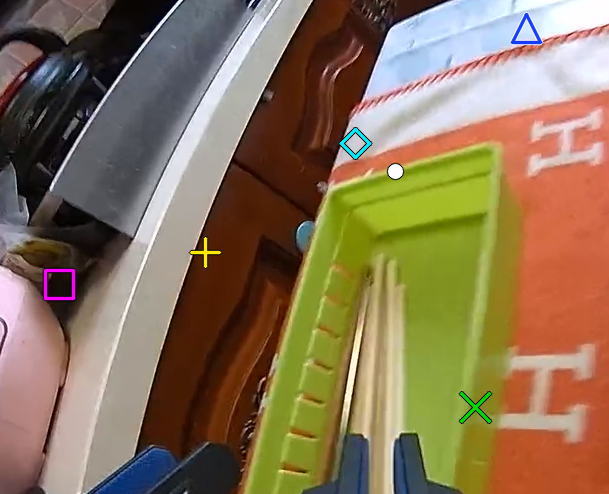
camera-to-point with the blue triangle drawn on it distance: 0.324 m
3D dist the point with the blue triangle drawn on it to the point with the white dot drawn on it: 0.197 m
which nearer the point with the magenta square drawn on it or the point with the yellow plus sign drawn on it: the point with the yellow plus sign drawn on it
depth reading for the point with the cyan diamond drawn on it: 0.396 m
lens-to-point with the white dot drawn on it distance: 0.261 m
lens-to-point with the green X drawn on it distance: 0.165 m
